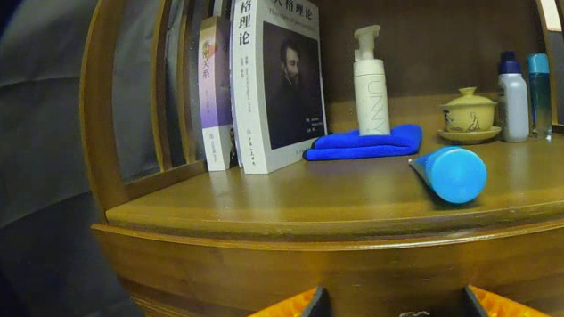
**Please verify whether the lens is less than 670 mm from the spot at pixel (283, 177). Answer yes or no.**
yes

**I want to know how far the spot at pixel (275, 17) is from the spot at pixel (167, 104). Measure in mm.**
175

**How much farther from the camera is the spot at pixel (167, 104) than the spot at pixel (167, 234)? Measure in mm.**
147

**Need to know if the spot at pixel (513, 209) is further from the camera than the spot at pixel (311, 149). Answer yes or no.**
no

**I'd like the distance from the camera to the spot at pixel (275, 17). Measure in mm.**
322

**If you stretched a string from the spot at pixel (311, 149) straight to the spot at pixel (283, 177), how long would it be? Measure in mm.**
88

